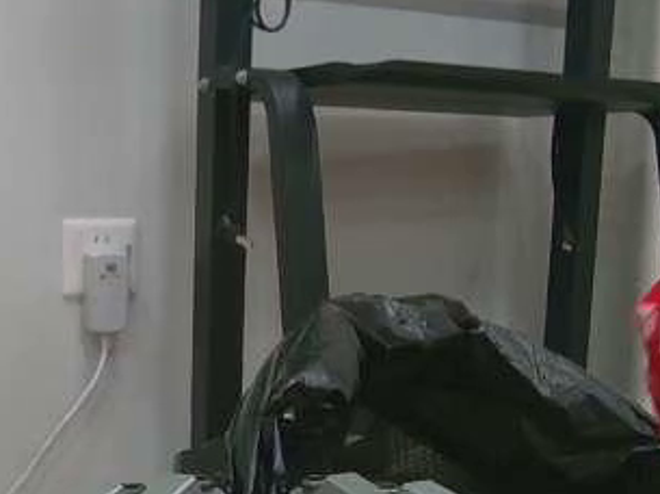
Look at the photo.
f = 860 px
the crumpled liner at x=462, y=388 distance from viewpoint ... 0.296 m
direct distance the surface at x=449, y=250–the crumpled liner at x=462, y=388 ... 0.890 m
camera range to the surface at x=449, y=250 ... 1.178 m
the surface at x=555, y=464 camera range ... 0.300 m
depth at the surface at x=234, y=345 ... 0.861 m
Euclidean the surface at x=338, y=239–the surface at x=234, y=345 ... 0.263 m
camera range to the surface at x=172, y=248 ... 0.959 m
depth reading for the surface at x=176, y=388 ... 0.981 m
